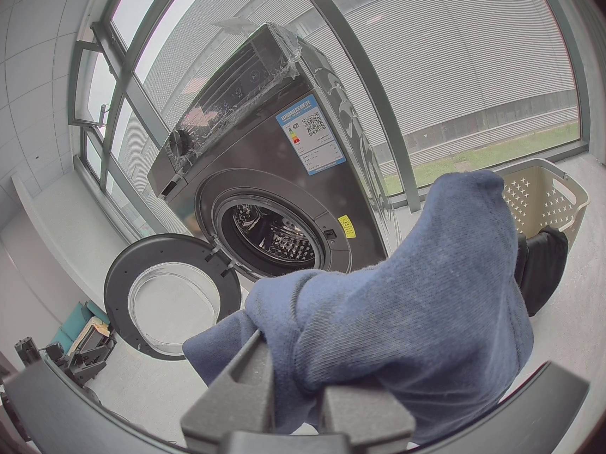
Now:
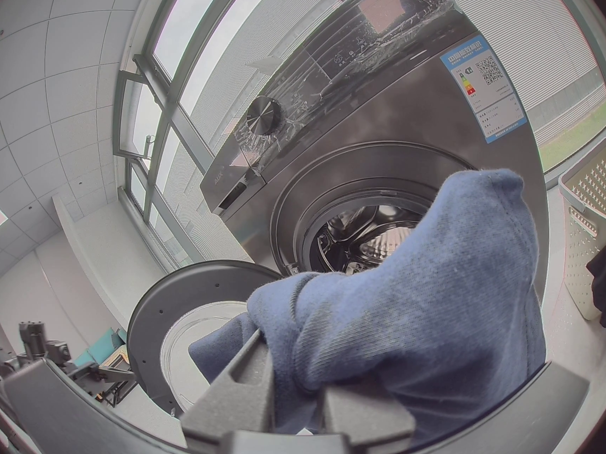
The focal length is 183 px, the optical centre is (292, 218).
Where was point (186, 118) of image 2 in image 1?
[139, 88]
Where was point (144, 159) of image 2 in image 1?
[99, 127]
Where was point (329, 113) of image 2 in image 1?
[216, 147]
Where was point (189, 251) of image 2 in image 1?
[146, 217]
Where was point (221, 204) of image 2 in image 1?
[163, 193]
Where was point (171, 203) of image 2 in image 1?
[127, 169]
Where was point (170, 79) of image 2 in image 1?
[126, 48]
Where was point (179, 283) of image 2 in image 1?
[136, 253]
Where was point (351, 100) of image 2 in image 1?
[226, 140]
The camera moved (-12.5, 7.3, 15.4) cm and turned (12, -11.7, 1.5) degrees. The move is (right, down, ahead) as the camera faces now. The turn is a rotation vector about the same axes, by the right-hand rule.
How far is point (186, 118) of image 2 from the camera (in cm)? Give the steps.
Same point in image 1: (139, 88)
Lens distortion: too large to triangulate
Depth by eye ≈ 137.0 cm
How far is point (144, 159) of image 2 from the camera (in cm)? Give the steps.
Same point in image 1: (99, 127)
Lens distortion: too large to triangulate
Depth by eye ≈ 207.9 cm
